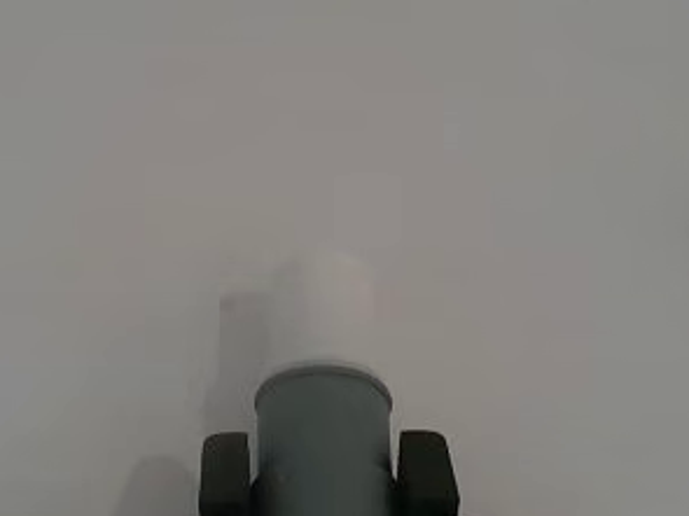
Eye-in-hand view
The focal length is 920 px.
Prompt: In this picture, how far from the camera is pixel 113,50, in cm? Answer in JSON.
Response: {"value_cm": 23.9}

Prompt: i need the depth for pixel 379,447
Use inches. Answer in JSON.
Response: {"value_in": 6.0}

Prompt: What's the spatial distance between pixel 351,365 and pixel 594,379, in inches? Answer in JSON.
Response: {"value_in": 2.1}

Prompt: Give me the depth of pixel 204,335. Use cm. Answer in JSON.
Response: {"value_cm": 19.2}

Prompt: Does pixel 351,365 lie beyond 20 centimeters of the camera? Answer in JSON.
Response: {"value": false}

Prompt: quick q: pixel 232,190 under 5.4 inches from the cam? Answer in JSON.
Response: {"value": false}

